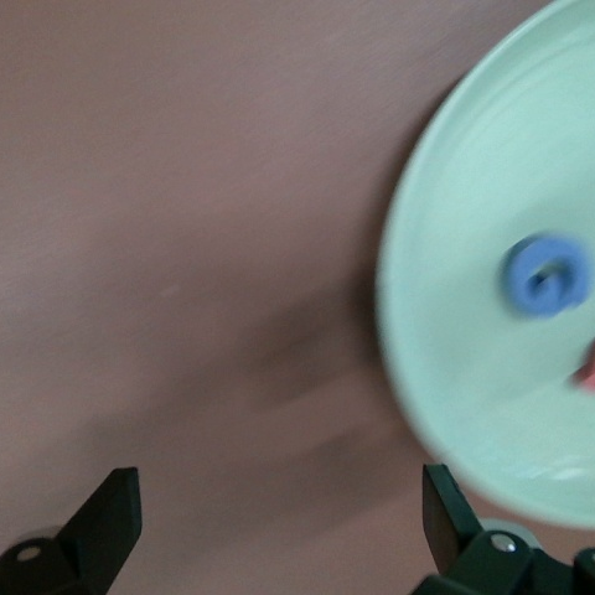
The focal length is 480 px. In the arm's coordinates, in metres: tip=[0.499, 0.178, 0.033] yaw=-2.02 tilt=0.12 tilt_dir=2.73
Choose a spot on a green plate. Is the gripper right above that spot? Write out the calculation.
Green plate: pixel (573, 135)
Going straight down, the gripper lands at: (285, 421)
Gap right in the picture ≈ 0.108 m
Gap up in the picture ≈ 0.113 m
Picture right, in the arm's axes = (cos(yaw), sin(yaw)) = (cos(-2.02), sin(-2.02)) = (-0.434, -0.901)
Picture up, in the arm's axes = (-sin(yaw), cos(yaw)) = (0.901, -0.434)
Move = gap right * picture right + gap up * picture up = 0.108 * (-0.434, -0.901) + 0.113 * (0.901, -0.434) = (0.055, -0.146) m
Goal = tip + move = (0.499, 0.178) + (0.055, -0.146) = (0.554, 0.032) m
Distance to move = sqrt(0.055^2 + (-0.146)^2) = 0.156 m
Lined up (within 0.02 m)? 0.156 >= 0.02, so no
